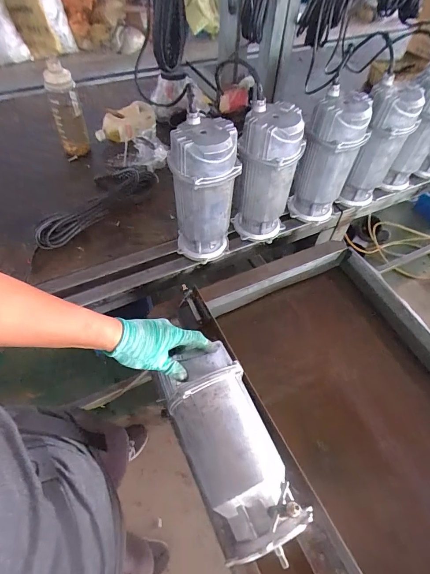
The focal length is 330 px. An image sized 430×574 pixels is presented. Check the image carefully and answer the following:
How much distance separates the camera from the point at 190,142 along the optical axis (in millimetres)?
600

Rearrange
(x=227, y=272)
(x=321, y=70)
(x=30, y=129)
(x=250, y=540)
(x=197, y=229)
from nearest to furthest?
(x=250, y=540) < (x=197, y=229) < (x=227, y=272) < (x=321, y=70) < (x=30, y=129)

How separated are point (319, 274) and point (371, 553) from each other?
61.7 cm

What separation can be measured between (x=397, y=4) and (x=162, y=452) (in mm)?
1680

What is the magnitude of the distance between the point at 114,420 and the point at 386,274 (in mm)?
1517

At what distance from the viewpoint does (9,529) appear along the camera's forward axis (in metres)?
0.271

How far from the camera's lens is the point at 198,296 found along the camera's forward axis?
71.2cm

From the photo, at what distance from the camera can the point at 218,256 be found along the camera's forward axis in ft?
2.752

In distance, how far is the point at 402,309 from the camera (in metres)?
0.806

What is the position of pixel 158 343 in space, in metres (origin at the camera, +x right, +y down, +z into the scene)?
(-0.083, 0.083, 0.490)

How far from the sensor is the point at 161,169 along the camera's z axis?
103.7 cm

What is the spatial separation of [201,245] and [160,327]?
336mm

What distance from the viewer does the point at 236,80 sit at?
117.5 centimetres

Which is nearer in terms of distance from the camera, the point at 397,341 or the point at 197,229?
the point at 197,229

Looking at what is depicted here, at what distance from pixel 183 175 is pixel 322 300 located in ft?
1.855

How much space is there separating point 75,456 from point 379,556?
24.75 inches

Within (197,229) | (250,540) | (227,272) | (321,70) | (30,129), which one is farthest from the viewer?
(30,129)

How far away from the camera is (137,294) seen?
79.3 centimetres

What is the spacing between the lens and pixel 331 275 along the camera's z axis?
0.936m

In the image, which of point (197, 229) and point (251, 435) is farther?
point (197, 229)

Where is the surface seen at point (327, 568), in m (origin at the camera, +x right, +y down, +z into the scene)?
(0.166, 0.415, 0.490)

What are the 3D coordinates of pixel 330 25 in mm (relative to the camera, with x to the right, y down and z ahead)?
(322, -726, 926)

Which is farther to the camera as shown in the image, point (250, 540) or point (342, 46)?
point (342, 46)
